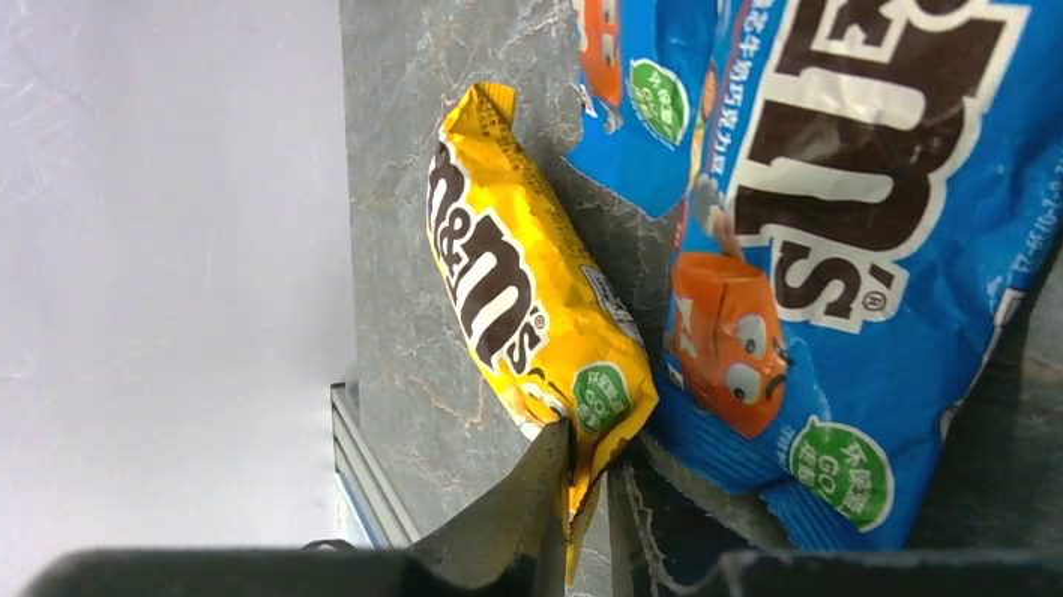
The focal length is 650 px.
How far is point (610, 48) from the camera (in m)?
0.125
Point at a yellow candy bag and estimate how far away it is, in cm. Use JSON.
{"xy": [547, 321], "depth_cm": 13.9}
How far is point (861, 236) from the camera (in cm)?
8.4
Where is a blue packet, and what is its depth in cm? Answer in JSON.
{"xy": [904, 131], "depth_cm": 7.7}
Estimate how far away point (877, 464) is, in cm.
8.4
